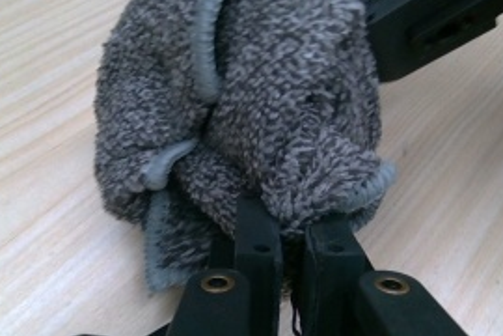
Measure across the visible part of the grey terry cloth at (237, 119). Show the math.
True size ≈ 8.0 cm
Opposite edges: (95, 144), (376, 95)
Size in the image = √((376 - 95)² + (144 - 95)²) = 285 px
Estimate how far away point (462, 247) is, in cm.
14.9
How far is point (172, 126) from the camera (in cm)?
11.1
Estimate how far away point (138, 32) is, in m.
0.11
